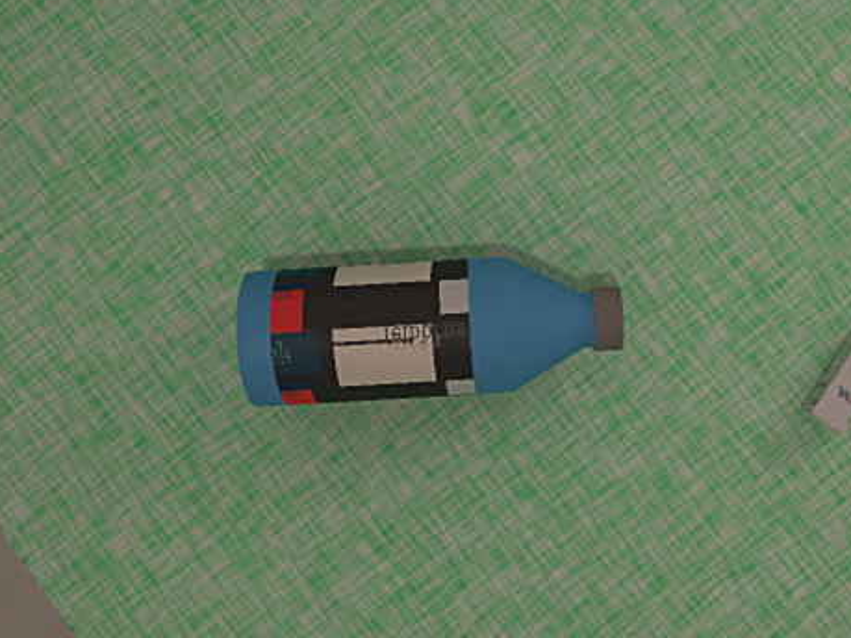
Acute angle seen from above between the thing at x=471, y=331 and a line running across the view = 3 degrees
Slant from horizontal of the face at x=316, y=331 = 1 degree
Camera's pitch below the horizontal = 84 degrees
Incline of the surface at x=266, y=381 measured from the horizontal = 40 degrees
